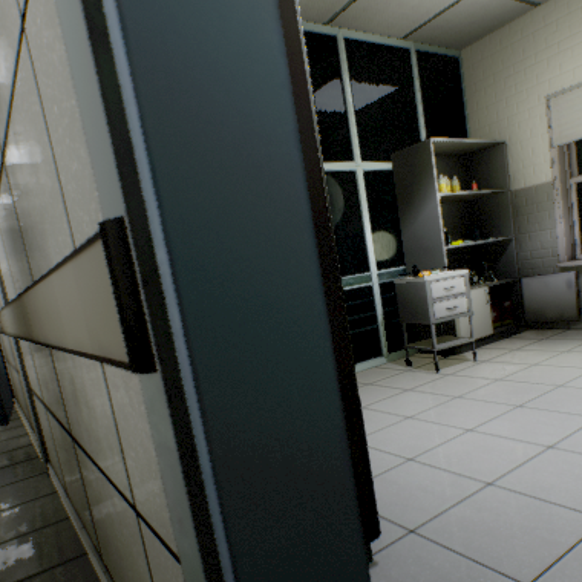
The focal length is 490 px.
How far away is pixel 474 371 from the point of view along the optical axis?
13.4 ft

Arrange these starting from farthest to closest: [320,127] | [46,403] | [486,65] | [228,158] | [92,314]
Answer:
[486,65] > [320,127] > [46,403] > [92,314] > [228,158]

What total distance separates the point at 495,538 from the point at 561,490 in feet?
1.49

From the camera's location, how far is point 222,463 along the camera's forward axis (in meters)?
0.57

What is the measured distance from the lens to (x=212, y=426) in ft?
1.86

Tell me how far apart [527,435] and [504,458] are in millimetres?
327

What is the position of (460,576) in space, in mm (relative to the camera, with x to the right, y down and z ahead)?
(558, 943, 1482)

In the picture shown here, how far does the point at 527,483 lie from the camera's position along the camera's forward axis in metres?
2.00

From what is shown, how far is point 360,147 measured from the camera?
16.7ft

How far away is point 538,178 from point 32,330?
5.23 meters

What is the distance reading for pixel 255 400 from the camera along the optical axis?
23.5 inches

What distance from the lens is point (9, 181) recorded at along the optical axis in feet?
5.87

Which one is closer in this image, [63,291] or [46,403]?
[63,291]

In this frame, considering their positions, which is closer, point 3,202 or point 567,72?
point 3,202

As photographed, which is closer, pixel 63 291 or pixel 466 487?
pixel 63 291

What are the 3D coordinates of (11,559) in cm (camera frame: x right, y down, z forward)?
(-127, 123, 220)

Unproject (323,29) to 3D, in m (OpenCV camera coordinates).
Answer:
(0.33, -2.41, 4.91)

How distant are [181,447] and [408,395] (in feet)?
11.0

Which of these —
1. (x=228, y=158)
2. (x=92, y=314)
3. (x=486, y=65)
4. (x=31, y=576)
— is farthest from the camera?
(x=486, y=65)

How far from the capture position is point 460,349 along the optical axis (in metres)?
4.87

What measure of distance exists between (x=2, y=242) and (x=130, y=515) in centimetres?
204

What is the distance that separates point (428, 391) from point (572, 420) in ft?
4.03

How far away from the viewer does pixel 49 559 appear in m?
2.13
